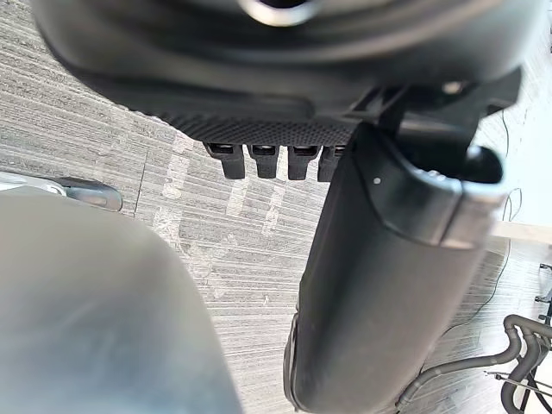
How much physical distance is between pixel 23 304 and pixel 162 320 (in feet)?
0.23

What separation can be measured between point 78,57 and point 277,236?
2.374ft

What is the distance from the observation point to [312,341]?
0.215ft

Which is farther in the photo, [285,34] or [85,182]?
[85,182]

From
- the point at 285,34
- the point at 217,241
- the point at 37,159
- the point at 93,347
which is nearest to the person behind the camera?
the point at 285,34

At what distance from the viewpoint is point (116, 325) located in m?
0.14

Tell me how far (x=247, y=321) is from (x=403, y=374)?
2.453 feet

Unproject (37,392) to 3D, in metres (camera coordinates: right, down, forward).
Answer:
(-0.101, 0.070, 0.099)

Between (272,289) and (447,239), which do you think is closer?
(447,239)

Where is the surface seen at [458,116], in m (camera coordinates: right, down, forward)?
(0.030, -0.018, 0.044)

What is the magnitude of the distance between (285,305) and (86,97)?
0.71 meters

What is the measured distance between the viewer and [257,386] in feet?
2.62

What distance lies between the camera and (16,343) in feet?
0.37

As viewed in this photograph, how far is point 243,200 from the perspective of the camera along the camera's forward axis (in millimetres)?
688

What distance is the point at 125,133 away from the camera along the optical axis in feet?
1.72

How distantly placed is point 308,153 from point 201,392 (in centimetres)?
13.6

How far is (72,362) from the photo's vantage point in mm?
116

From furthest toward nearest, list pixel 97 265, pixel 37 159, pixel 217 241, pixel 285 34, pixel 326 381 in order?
pixel 217 241, pixel 37 159, pixel 97 265, pixel 326 381, pixel 285 34

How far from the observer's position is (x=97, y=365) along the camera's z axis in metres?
0.12

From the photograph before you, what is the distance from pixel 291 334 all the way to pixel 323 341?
21 millimetres

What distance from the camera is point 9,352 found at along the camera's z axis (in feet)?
0.36

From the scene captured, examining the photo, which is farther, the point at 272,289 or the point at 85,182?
the point at 272,289

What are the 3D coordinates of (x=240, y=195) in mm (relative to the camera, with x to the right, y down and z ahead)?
(-127, -66, 681)
